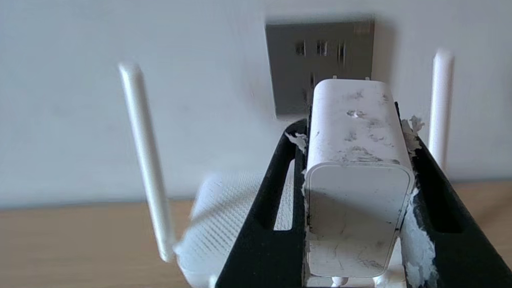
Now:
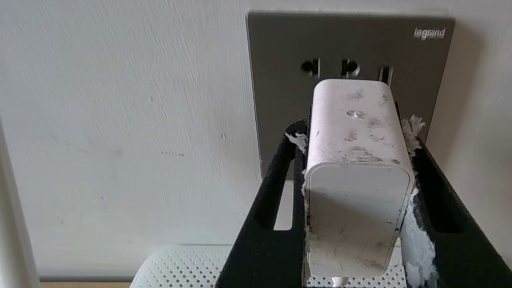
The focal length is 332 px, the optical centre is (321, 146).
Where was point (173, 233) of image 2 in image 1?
[221, 160]
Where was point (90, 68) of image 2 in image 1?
[177, 58]
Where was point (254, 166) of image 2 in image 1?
[271, 113]
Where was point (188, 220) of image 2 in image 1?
[231, 150]
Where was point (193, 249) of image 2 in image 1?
[234, 170]
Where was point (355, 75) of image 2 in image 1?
[325, 54]
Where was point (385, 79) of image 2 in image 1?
[341, 54]
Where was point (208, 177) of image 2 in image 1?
[243, 121]
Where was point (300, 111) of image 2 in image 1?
[296, 75]
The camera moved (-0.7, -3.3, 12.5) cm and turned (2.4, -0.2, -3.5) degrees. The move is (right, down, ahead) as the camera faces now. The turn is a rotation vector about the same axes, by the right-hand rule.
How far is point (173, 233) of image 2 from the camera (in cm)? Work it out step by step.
Match in image 1: (221, 160)
Lens distortion: small
Corrected for the turn = (221, 160) rotated by (-2.4, 0.2, 3.5) degrees = (221, 168)
Disparity in y = 168 - 233 = -65 px
Pixels from centre = 168 - 146 = 22 px
Depth = (focal length * move down - pixels from centre * move ahead) / disparity = (332 * (-3.3) - 22 * 12.5) / (-65) = (-1095.6 - 275) / (-65) = -1370.6 / (-65) = 21.1 cm
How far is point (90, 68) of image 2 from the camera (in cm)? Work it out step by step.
Match in image 1: (177, 58)
Lens distortion: small
Corrected for the turn = (177, 58) rotated by (-2.4, 0.2, 3.5) degrees = (185, 64)
Disparity in x = 185 - 90 = 95 px
Pixels from centre = 185 - 321 = -136 px
Depth = (focal length * move right - pixels from centre * move ahead) / disparity = (332 * (-0.7) - (-136) * 12.5) / 95 = (-232.4 - (-1700)) / 95 = 1467.6 / 95 = 15.4 cm
